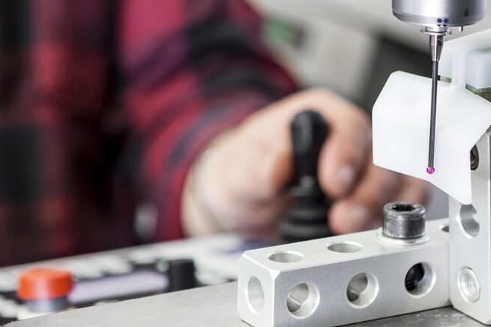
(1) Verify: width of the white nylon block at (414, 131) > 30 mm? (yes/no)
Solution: Yes
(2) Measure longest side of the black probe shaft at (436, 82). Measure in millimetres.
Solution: About 54 mm
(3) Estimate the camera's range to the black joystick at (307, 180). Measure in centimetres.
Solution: About 84.7 cm
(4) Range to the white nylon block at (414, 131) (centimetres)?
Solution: About 61.4 cm
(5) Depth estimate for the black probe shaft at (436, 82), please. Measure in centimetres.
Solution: About 60.4 cm
